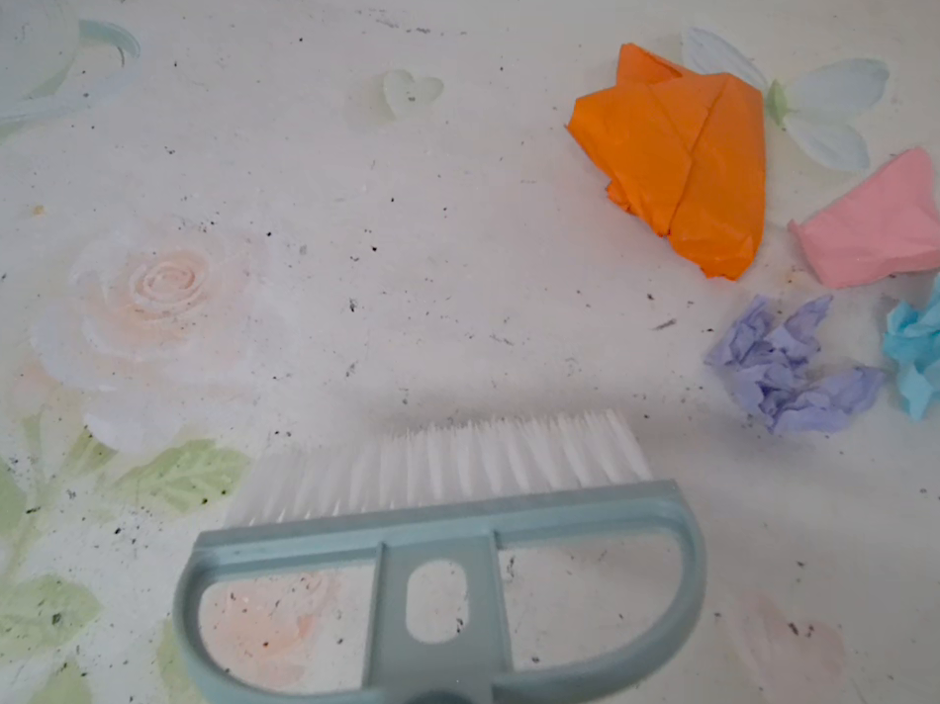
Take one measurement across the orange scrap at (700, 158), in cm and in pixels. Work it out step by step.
Physical size ≈ 8.4 cm
Opposite edges: (611, 88), (764, 208)
Apparent size = √((764 − 611)² + (208 − 88)²) = 194 px
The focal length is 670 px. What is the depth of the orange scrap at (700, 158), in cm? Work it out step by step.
Depth = focal length × physical size / apparent size = 670 × 8.4 / 194 = 29.0 cm
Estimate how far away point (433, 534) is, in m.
0.121
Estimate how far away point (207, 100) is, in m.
0.360
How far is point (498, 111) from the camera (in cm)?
34.4
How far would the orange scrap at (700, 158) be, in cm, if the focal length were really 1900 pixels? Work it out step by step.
Depth = focal length × physical size / apparent size = 1900 × 8.4 / 194 = 82.3 cm
